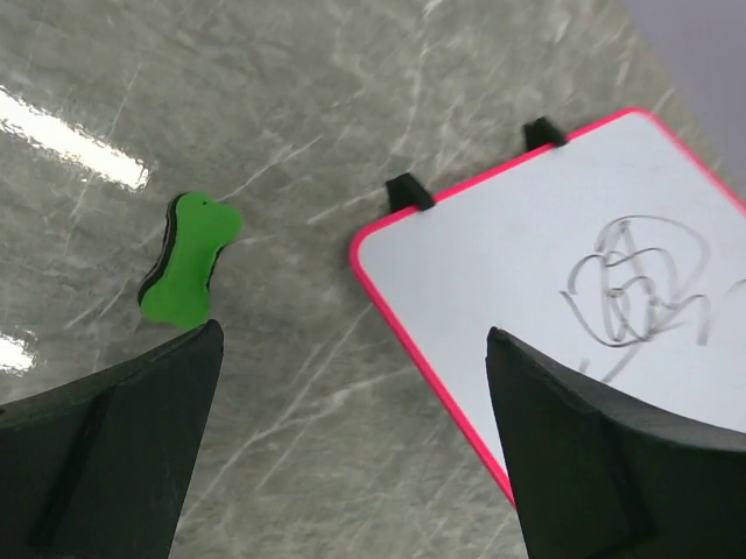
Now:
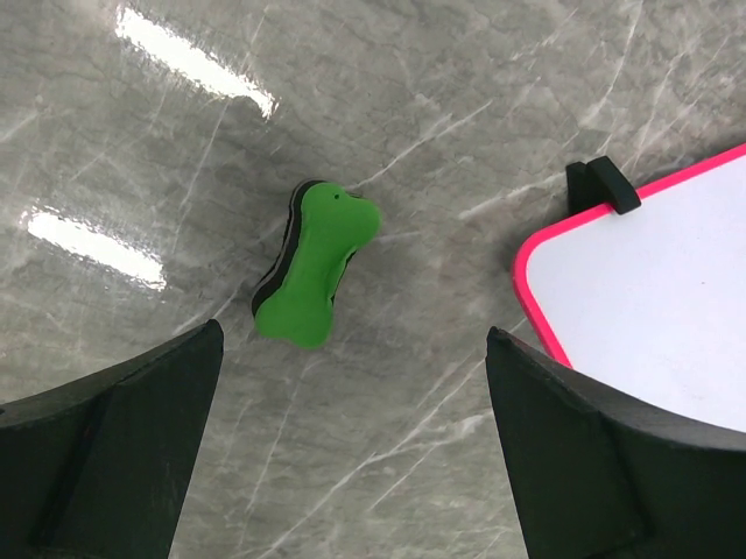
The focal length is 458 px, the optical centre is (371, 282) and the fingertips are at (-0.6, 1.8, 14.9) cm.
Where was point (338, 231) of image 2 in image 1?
[207, 231]
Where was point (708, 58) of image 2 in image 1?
[473, 109]
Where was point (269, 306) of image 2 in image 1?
[153, 293]
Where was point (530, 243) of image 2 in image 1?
[361, 236]
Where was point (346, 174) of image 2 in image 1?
[212, 189]
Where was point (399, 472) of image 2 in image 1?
[282, 447]
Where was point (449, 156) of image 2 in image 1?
[294, 176]
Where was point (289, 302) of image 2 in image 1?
[170, 288]
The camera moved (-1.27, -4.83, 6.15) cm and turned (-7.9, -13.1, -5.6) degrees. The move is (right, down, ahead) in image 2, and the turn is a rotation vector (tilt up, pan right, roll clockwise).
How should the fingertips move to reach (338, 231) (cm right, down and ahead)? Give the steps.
In image 1: (207, 231)
Lens distortion: small
Corrected for the turn = (207, 231) rotated by (7.9, 13.1, 5.6) degrees = (324, 159)
Disparity in y = 159 − 231 = -72 px
Pixels from centre = 159 − 282 = -123 px
Depth = (focal length × move down − pixels from centre × move ahead) / disparity = (458 × (-4.83) − (-123) × 6.15) / (-72) = (-2212.14 − (-756.45)) / (-72) = -1455.69 / (-72) = 20.2 cm
Right of the camera = (x − centre x) × depth / focal length = (338 − 371) × 20.2 / 458 = -1.5 cm
Down from the camera = (y − centre y) × depth / focal length = (231 − 282) × 20.2 / 458 = -2.2 cm
Offset = (right, down, depth) − fingertips = (-1.5, -2.2, 20.2) − (-0.6, 1.8, 14.9) = (-0.9, -4.0, 5.3) cm
If I closed now, would that point be between the fingertips? no
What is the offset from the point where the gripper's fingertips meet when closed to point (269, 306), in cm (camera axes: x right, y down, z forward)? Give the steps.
In image 1: (153, 293)
Lens distortion: small
Corrected for the turn = (153, 293) rotated by (7.9, 13.1, 5.6) degrees = (272, 216)
Disparity in y = 216 − 306 = -90 px
Pixels from centre = 216 − 282 = -66 px
Depth = (focal length × move down − pixels from centre × move ahead) / disparity = (458 × (-4.83) − (-66) × 6.15) / (-90) = (-2212.14 − (-405.9)) / (-90) = -1806.24 / (-90) = 20.1 cm
Right of the camera = (x − centre x) × depth / focal length = (269 − 371) × 20.1 / 458 = -4.5 cm
Down from the camera = (y − centre y) × depth / focal length = (306 − 282) × 20.1 / 458 = 1.1 cm
Offset = (right, down, depth) − fingertips = (-4.5, 1.1, 20.1) − (-0.6, 1.8, 14.9) = (-3.9, -0.7, 5.2) cm
If I closed now, would that point be between the fingertips? no
